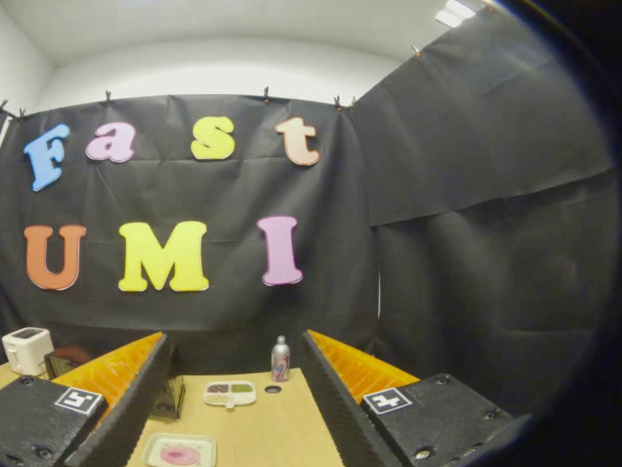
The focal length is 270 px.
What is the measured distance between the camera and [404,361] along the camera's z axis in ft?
2.92

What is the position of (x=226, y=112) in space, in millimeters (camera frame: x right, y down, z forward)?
(-346, -637, 1027)

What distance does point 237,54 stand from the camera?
3.971ft

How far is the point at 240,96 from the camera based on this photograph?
107.2 cm

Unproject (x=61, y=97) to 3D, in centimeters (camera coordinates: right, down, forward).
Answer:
(-124.8, -89.3, 70.8)

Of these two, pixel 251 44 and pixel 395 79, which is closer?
pixel 395 79

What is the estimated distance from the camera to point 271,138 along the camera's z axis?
3.527ft

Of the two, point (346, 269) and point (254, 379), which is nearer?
point (254, 379)

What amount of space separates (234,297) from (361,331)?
0.58 m

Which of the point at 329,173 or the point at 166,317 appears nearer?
the point at 166,317

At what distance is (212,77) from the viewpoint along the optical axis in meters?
1.10

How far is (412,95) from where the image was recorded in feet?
2.87

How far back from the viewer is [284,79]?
4.053 feet

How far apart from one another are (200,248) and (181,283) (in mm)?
169

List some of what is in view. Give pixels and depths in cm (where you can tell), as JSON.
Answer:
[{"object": "white divided dish", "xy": [230, 392], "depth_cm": 62.7}, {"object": "white appliance", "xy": [27, 349]}, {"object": "small can", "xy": [280, 359], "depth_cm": 75.2}, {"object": "black cloth wall", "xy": [481, 262]}, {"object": "wooden bench", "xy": [271, 440]}]

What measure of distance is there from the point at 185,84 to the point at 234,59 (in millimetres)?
408

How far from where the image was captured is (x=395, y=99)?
95.7cm

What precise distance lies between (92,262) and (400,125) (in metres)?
1.39
